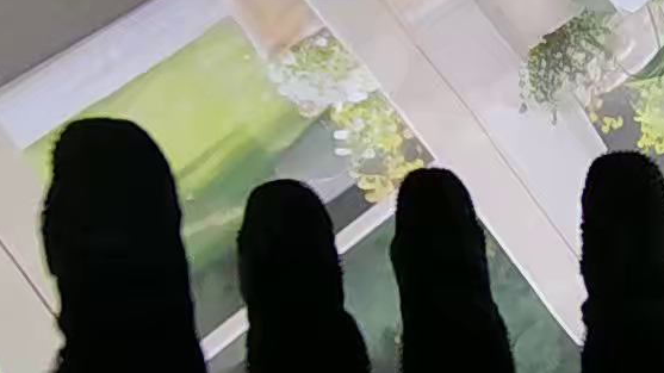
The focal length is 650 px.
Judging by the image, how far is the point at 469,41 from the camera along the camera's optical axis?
0.512 m

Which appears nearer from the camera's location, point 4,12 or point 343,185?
point 4,12

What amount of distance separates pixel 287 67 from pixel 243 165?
7.9 cm

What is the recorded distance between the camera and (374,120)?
48.8 centimetres

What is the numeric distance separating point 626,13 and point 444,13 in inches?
7.18

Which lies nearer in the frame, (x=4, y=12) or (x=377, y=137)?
(x=4, y=12)

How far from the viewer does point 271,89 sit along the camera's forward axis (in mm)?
484

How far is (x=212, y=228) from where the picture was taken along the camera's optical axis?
465 millimetres

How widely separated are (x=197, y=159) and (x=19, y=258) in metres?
0.125

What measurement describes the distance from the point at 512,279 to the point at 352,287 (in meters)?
0.124

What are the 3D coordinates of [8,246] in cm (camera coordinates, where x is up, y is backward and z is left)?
(-3.8, -45.7, 20.2)

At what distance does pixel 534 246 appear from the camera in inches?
19.34

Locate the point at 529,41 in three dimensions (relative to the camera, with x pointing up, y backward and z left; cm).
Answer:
(12.1, -52.1, -16.4)

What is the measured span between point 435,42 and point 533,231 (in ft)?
0.551

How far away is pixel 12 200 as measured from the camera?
461 mm

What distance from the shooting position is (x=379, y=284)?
0.463 m

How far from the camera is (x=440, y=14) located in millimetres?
513

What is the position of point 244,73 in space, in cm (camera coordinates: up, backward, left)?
(8.1, -48.4, 5.9)

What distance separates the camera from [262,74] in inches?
19.13

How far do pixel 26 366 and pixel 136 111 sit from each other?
0.176 m

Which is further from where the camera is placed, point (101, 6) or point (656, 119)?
point (656, 119)
